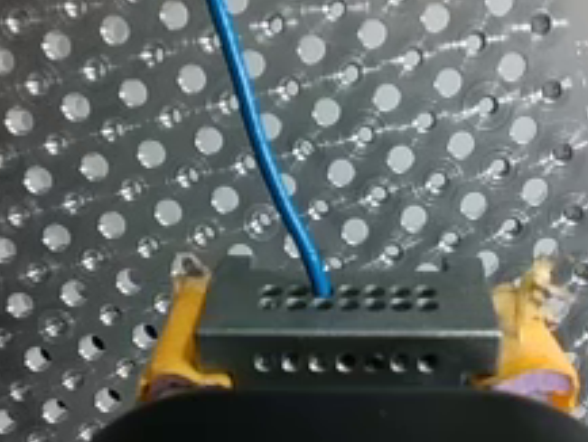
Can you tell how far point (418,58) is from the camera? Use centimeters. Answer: about 26.0cm
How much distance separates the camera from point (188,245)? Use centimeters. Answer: about 28.0cm
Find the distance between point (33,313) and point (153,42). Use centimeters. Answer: about 10.4cm
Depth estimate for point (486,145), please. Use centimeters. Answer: about 26.1cm
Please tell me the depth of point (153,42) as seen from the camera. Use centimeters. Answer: about 27.0cm
